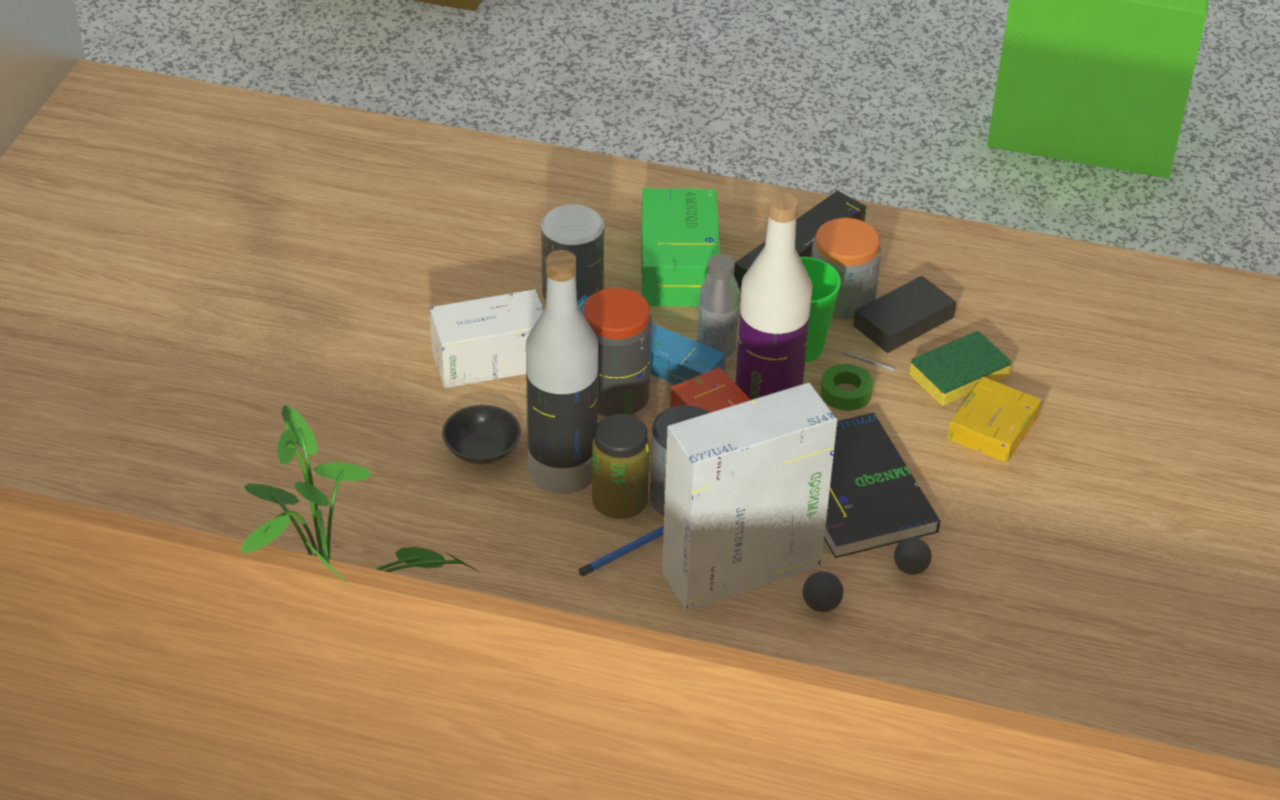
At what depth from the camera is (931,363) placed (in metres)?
2.566

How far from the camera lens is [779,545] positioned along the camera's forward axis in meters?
2.313

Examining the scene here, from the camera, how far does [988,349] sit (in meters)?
2.586

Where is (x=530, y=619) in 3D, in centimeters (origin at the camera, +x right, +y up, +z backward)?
(-9.4, -18.8, -191.4)

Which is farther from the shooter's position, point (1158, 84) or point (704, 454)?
point (1158, 84)

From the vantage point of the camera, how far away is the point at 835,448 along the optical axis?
2.470 m

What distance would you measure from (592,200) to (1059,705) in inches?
36.91

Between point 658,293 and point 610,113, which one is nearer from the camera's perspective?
point 658,293

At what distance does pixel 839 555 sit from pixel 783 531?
0.105 meters

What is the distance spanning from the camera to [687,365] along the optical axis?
8.339 feet

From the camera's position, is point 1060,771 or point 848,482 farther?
point 848,482

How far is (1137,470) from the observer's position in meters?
2.481

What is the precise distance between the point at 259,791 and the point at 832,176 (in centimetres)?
207.4

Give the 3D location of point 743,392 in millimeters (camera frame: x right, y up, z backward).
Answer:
(114, 8, -2450)

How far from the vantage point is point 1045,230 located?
3.879 m

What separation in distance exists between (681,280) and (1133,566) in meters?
0.632

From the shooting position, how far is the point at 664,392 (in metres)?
2.559

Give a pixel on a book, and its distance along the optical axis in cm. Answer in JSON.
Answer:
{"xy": [872, 492], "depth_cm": 242.2}
